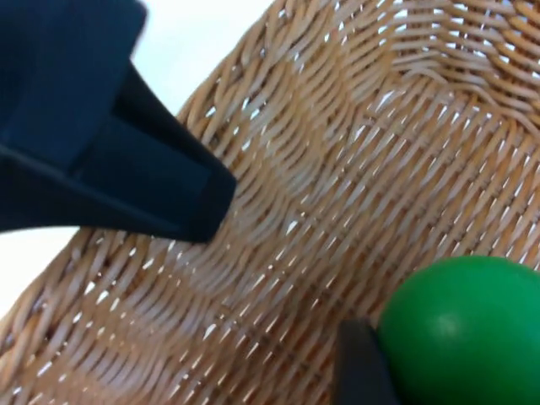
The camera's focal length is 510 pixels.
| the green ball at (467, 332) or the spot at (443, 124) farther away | the spot at (443, 124) |
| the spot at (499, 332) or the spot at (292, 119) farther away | the spot at (292, 119) |
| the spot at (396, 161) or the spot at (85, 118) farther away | the spot at (396, 161) |
